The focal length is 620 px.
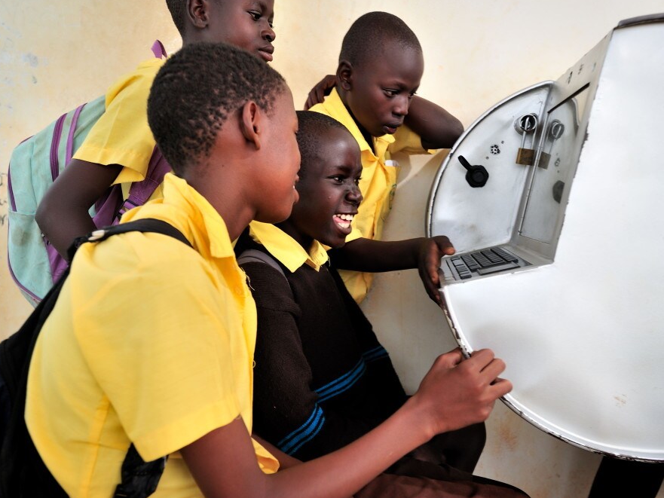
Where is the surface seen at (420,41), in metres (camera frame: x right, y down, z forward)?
(0.23, -0.55, 1.61)

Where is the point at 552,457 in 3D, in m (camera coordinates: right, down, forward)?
(0.54, 0.51, 1.49)

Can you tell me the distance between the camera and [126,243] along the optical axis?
2.01 feet

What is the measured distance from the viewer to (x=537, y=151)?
1253 millimetres

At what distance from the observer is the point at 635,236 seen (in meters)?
0.85

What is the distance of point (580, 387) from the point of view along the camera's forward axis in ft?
2.85

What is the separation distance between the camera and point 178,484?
67 centimetres

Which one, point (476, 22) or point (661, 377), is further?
point (476, 22)

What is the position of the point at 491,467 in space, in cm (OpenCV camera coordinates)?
(41, 56, 156)

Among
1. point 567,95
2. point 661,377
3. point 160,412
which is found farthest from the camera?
point 567,95

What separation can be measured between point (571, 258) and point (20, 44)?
164 centimetres

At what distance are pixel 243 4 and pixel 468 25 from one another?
0.63 meters

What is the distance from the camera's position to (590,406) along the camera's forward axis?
2.87 ft

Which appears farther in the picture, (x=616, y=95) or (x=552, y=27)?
(x=552, y=27)

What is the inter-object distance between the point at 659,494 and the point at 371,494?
2.94ft

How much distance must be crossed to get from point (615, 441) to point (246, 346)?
1.81ft

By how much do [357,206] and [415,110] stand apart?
444 mm

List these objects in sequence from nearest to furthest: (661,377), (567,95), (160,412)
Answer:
1. (160,412)
2. (661,377)
3. (567,95)

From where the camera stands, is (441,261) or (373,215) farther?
(373,215)

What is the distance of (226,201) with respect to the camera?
30.7 inches

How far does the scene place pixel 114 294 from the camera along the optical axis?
581 millimetres

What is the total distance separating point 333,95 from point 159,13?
0.68m

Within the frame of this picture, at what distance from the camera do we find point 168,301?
58cm
